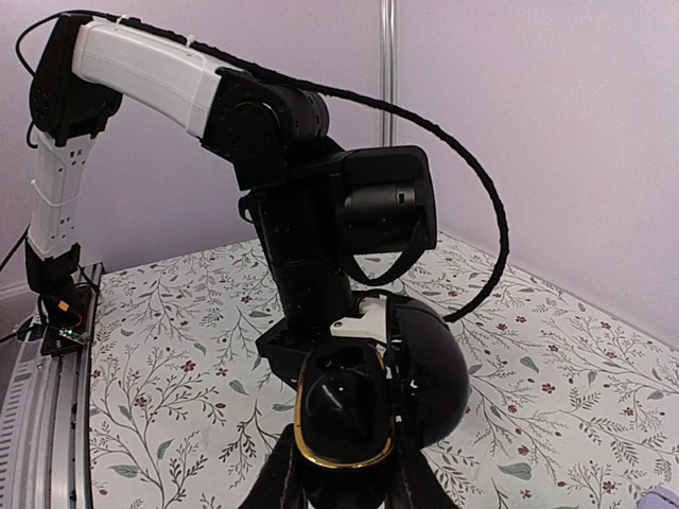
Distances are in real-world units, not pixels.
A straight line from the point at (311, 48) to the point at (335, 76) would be four inches long.
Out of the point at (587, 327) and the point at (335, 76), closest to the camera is the point at (587, 327).
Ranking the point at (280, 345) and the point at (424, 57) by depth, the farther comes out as the point at (424, 57).
